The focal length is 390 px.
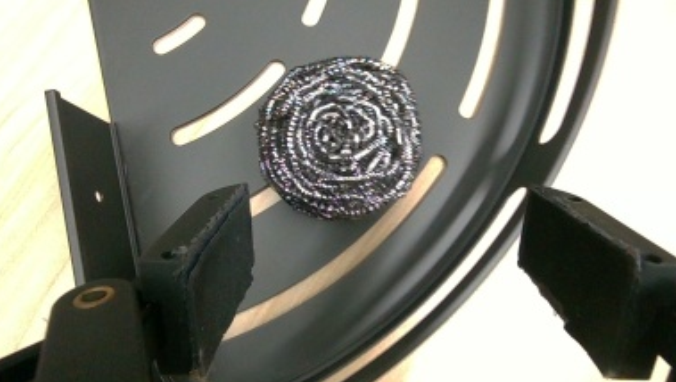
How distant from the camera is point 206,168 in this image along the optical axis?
164 mm

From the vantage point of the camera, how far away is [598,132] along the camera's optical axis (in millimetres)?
170

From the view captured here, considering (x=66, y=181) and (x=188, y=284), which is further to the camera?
(x=66, y=181)

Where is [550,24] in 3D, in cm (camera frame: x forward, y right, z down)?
(17.4, 9.9, -7.8)

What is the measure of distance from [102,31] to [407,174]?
14.7 centimetres

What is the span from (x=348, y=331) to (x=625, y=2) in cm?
20.0

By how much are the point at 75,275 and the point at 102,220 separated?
0.024 meters

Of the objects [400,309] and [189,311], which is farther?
[400,309]

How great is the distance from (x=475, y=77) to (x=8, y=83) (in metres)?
0.200

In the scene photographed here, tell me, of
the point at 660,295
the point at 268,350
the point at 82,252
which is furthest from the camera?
the point at 268,350

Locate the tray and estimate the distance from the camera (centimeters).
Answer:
(511,24), 17.4 centimeters

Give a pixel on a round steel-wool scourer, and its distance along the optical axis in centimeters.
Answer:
[341, 136], 12.5 centimeters

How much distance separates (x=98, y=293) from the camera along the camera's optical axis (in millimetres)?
66

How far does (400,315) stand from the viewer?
158 mm

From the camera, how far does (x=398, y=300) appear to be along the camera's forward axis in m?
0.159

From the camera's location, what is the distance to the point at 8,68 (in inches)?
6.59

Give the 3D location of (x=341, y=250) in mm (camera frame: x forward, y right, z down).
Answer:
(161, 2, 25)

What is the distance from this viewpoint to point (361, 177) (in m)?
0.124

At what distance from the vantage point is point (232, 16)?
172mm
